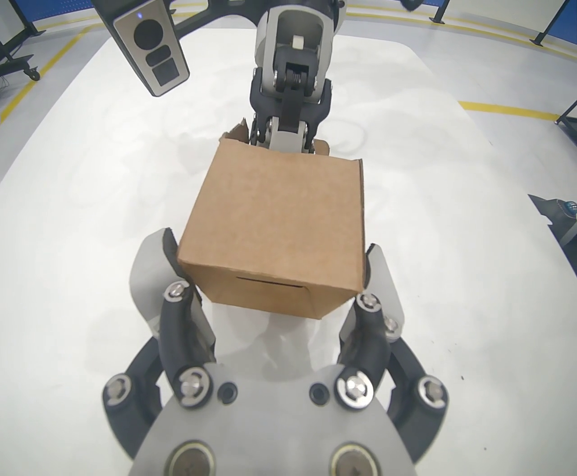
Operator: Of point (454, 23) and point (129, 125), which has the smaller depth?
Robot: point (129, 125)
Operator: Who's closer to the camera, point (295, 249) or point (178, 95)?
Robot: point (295, 249)
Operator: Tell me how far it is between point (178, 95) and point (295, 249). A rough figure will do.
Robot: roughly 31 cm
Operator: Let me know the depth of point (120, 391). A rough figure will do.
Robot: roughly 6 cm
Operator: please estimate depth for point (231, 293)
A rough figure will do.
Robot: roughly 12 cm
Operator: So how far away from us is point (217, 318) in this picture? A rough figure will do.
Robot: roughly 15 cm
